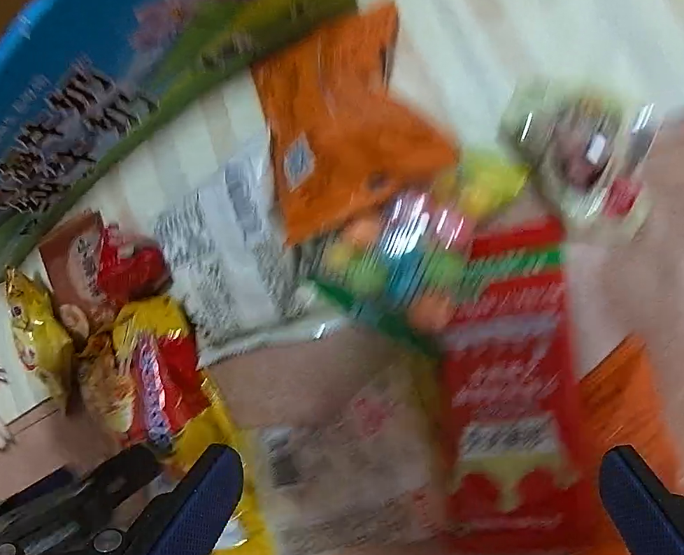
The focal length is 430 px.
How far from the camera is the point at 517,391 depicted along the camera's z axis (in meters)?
0.158

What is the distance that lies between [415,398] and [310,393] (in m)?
0.054

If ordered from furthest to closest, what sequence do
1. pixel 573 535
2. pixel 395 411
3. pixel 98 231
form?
pixel 98 231 > pixel 395 411 > pixel 573 535

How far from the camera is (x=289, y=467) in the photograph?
0.665 feet

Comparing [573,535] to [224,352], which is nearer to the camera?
[573,535]

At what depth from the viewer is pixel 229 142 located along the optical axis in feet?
0.726

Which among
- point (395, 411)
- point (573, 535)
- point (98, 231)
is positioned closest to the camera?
point (573, 535)

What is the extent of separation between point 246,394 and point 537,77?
8.37 inches

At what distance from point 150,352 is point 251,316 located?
0.071 m

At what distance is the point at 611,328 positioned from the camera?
15.6cm

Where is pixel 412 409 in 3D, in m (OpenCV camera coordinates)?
(0.030, 0.057, 0.179)

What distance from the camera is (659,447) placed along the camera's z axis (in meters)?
0.135

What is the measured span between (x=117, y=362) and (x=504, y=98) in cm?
25.8

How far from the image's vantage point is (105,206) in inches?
10.16

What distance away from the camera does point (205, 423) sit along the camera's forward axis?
0.220m

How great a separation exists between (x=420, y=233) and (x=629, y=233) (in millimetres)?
92

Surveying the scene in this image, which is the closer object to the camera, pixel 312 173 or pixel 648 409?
pixel 648 409

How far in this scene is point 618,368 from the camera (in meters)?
0.150

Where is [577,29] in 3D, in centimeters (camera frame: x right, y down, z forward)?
(10.7, -12.7, 16.3)

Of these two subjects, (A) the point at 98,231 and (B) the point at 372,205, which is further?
(A) the point at 98,231

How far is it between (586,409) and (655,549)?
96mm

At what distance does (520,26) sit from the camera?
17.2 cm

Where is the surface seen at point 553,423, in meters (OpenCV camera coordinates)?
(0.082, 0.057, 0.148)
